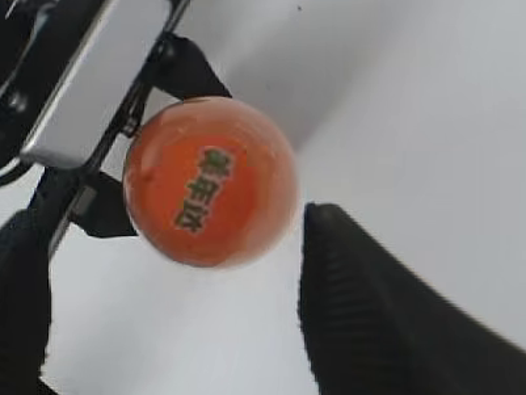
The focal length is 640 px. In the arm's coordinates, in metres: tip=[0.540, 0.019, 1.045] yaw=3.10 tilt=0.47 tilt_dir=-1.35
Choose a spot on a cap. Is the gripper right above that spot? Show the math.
Cap: pixel (210, 180)
Spot straight below the gripper: (199, 225)
Offset right in the image: about 0.002 m
Offset up in the image: about 0.012 m
Image right, in the arm's axes = (cos(yaw), sin(yaw)) = (cos(3.10), sin(3.10)) = (-0.999, 0.042)
Image up, in the arm's axes = (-sin(yaw), cos(yaw)) = (-0.042, -0.999)
Move = offset right * image right + offset up * image up = 0.002 * (-0.999, 0.042) + 0.012 * (-0.042, -0.999) = (-0.003, -0.012) m
Goal = tip + move = (0.540, 0.019) + (-0.003, -0.012) = (0.537, 0.007) m
Length of the move = sqrt((-0.003)^2 + (-0.012)^2) = 0.012 m
Lined up (within 0.02 m)? 0.012 < 0.02, so yes
